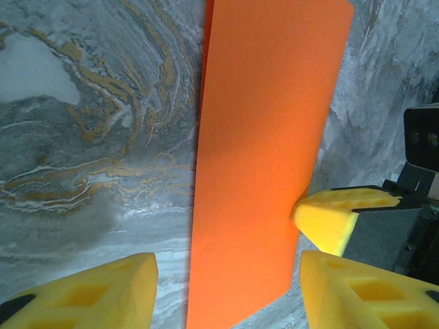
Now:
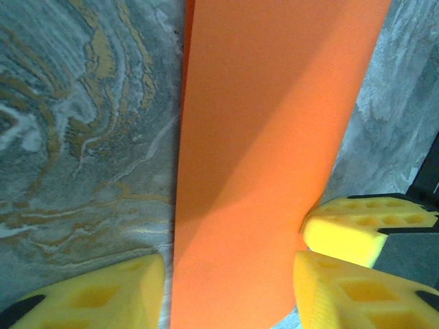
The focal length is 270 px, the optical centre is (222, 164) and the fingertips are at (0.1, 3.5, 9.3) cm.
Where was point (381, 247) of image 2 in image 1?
[354, 223]
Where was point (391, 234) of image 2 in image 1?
[361, 212]
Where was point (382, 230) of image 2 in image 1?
[355, 210]
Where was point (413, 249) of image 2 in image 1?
[380, 223]
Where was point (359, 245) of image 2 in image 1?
[336, 223]
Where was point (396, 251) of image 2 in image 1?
[366, 226]
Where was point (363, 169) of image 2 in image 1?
[346, 169]
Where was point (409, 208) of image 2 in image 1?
[379, 195]
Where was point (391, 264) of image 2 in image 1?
[363, 237]
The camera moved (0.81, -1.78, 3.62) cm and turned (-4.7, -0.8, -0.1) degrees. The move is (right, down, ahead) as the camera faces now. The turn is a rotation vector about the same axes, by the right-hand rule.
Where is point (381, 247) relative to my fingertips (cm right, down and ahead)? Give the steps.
Match in image 1: (354, 223)
Lens distortion: small
Without the rotation = (354, 223) rotated by (4.7, 0.8, 0.1) degrees = (357, 201)
Parallax in y = 201 − 247 = -46 px
Pixels from centre = 201 − 164 = 37 px
Depth = (focal length × move down − pixels from centre × move ahead) / parallax = (270 × (-1.78) − 37 × 3.62) / (-46) = (-480.6 − 133.94) / (-46) = -614.54 / (-46) = 13.4 cm
Right of the camera = (x − centre x) × depth / focal length = (381 − 222) × 13.4 / 270 = 7.9 cm
Down from the camera = (y − centre y) × depth / focal length = (247 − 164) × 13.4 / 270 = 4.1 cm
From the fingertips = (right, down, depth) − fingertips = (7.9, 4.1, 13.4) − (0.1, 3.5, 9.3) = (7.8, 0.6, 4.1) cm
Is that point where the fingertips would close? no
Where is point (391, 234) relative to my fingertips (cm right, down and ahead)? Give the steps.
Match in image 1: (361, 212)
Lens distortion: small
Without the rotation = (361, 212) rotated by (4.7, 0.8, 0.1) degrees = (364, 190)
Parallax in y = 190 − 234 = -44 px
Pixels from centre = 190 − 164 = 26 px
Depth = (focal length × move down − pixels from centre × move ahead) / parallax = (270 × (-1.78) − 26 × 3.62) / (-44) = (-480.6 − 94.12) / (-44) = -574.72 / (-44) = 13.1 cm
Right of the camera = (x − centre x) × depth / focal length = (391 − 222) × 13.1 / 270 = 8.2 cm
Down from the camera = (y − centre y) × depth / focal length = (234 − 164) × 13.1 / 270 = 3.4 cm
From the fingertips = (right, down, depth) − fingertips = (8.2, 3.4, 13.1) − (0.1, 3.5, 9.3) = (8.1, -0.1, 3.8) cm
Is that point where the fingertips would close? no
